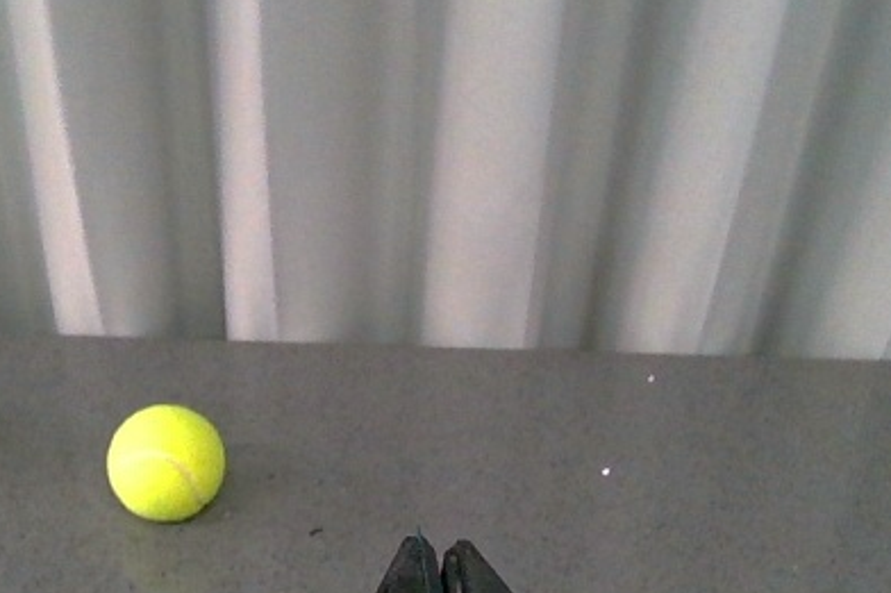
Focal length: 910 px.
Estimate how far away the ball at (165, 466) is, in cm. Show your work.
Real size ≈ 6.7 cm
Endpoints: (165, 405), (165, 521)
Apparent size = 521 − 405 = 116 px
Distance from the camera = focal length × real size ÷ apparent size = 910 × 6.7 ÷ 116 = 52.6 cm
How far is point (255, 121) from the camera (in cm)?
64.4
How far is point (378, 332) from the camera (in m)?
0.752
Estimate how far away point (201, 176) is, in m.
0.689
